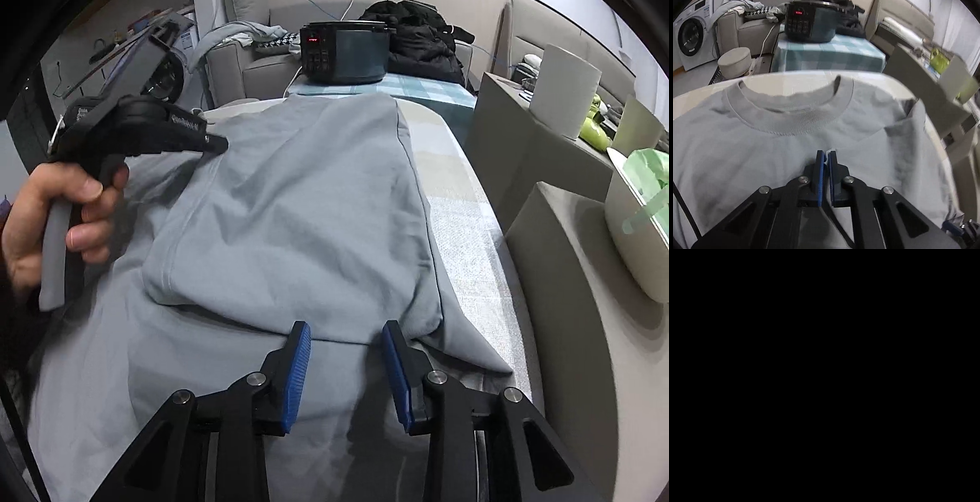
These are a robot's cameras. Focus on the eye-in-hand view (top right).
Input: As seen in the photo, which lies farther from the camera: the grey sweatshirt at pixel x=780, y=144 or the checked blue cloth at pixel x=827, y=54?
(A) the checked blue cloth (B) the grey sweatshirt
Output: (A)
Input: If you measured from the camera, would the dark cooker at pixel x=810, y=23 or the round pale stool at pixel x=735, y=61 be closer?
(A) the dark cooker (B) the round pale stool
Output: (A)
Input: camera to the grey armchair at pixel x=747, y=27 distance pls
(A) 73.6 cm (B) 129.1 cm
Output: (A)
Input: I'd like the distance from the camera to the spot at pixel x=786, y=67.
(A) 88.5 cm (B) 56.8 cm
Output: (B)
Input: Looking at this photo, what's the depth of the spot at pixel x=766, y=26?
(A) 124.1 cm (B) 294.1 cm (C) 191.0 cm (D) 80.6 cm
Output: (D)
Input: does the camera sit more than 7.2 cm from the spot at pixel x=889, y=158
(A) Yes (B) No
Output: (A)
